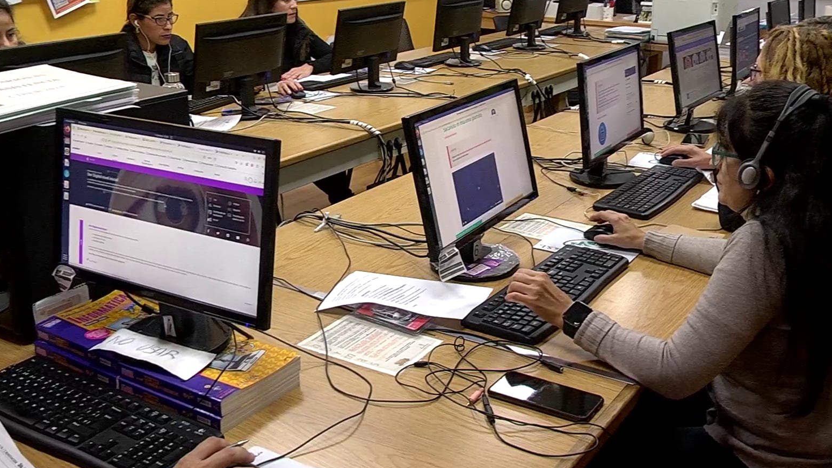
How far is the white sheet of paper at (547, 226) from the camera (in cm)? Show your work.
Edge pixels: (495, 226), (589, 226)
Real size across the view ~ 25.5 cm
Size in pixels = 589 - 495 = 94 px
Focal length ~ 800 px
Depth = focal length * real size / size in pixels = 800 * 25.5 / 94 = 217.0 cm
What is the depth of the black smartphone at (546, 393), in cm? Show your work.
Edge pixels: (494, 382), (597, 411)
Real size across the view ~ 18.1 cm
Size in pixels = sqrt((597 - 494)**2 + (411 - 382)**2) = 107 px
Depth = focal length * real size / size in pixels = 800 * 18.1 / 107 = 135.3 cm
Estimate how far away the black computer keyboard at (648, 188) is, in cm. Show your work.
Edge pixels: (592, 208), (703, 176)
Real size across the view ~ 34.7 cm
Size in pixels = sqrt((703 - 592)**2 + (208 - 176)**2) = 116 px
Depth = focal length * real size / size in pixels = 800 * 34.7 / 116 = 239.3 cm
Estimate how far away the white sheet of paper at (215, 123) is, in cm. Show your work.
Edge pixels: (191, 122), (239, 122)
Real size across the view ~ 18.8 cm
Size in pixels = 239 - 191 = 48 px
Depth = focal length * real size / size in pixels = 800 * 18.8 / 48 = 313.3 cm
